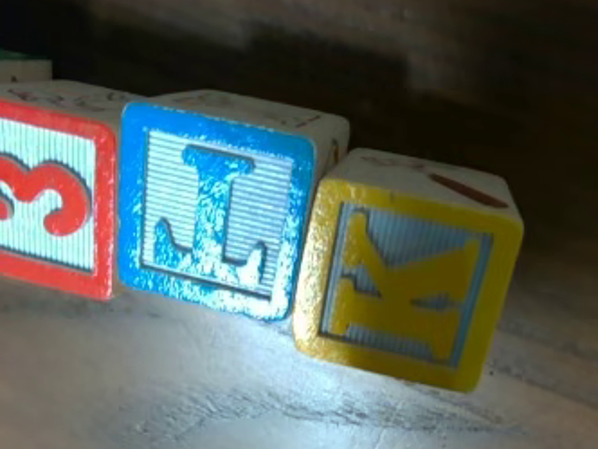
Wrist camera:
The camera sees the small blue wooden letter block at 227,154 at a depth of 0.084 metres.
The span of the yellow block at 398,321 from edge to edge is 0.030 metres.
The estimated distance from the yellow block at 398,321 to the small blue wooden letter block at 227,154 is 0.035 metres.
